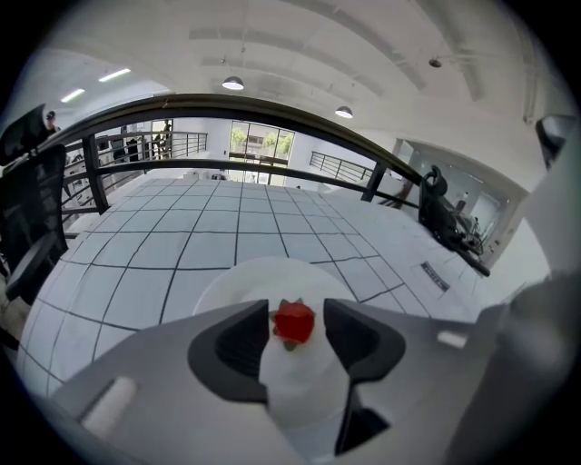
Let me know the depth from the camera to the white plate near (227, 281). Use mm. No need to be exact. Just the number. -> 120
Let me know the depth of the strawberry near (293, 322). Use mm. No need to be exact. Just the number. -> 103
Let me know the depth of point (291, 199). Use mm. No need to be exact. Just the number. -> 363
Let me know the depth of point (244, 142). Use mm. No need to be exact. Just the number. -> 5081
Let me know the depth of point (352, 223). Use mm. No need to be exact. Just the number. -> 326
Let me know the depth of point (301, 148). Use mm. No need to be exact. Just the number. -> 5939
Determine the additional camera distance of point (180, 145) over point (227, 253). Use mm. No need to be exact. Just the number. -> 3034
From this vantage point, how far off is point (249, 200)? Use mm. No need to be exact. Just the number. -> 296
